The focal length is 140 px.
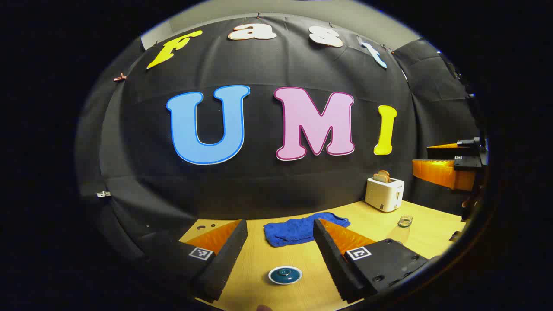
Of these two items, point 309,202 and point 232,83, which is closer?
point 232,83

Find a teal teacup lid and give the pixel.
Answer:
(285, 275)

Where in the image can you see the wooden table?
(259,259)

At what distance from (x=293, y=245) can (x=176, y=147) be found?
581 millimetres

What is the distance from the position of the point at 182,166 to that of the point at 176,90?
0.34 meters

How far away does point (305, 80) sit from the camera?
0.46 metres

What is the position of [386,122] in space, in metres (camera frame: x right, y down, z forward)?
(0.579, -0.220, 0.538)

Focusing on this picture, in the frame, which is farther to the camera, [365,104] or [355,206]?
[355,206]

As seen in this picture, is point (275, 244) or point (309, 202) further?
point (309, 202)

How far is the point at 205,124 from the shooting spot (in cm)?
42.9

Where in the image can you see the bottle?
(404,225)

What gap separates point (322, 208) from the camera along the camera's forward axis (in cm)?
62.7

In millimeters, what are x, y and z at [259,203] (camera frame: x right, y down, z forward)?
(-72, 220, 564)

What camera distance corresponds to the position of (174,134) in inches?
15.69

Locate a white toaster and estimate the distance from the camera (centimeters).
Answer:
(385, 194), 47.4 centimeters

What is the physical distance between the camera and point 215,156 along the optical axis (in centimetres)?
45.7

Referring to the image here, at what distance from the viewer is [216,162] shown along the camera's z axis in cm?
46.3

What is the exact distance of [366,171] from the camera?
0.60 metres

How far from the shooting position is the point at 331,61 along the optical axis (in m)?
0.46

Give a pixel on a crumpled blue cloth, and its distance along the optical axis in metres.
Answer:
(302, 231), 0.456 metres

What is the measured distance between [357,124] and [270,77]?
431 mm

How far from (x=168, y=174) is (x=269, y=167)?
0.43m
